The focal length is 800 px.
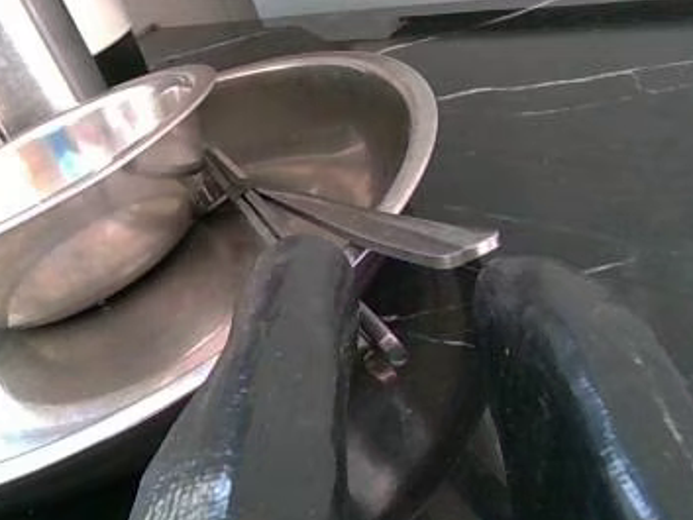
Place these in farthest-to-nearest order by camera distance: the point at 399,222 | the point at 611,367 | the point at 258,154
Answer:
the point at 258,154 > the point at 399,222 > the point at 611,367

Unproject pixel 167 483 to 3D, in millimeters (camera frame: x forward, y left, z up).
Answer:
(61, 14, -17)

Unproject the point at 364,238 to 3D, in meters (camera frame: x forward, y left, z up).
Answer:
(0.160, -0.003, 0.005)

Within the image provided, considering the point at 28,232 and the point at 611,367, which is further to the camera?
the point at 28,232

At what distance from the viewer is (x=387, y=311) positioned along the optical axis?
188 millimetres

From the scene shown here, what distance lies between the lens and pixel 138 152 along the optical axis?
0.657 ft

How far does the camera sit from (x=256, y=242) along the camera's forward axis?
0.231m

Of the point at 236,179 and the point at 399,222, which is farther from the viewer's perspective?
the point at 236,179

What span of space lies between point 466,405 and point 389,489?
0.024 m

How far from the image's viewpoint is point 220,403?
0.066 m

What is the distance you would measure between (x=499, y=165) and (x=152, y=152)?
0.101 metres

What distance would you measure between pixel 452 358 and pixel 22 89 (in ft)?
0.737

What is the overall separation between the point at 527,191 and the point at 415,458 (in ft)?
0.319

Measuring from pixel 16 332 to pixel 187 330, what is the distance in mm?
60

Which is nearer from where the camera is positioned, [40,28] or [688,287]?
[688,287]

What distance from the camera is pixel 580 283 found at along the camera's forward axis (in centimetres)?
8.7

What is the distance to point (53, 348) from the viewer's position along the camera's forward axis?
0.228 m

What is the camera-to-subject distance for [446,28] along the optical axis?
36.2cm

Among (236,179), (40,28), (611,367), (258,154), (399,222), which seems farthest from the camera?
(40,28)

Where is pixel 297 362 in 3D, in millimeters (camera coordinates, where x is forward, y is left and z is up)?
(70, 4, -9)

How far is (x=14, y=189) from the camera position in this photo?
11.14 inches

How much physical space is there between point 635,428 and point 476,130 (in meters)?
0.204

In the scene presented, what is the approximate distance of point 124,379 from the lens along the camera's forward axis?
8.16 inches
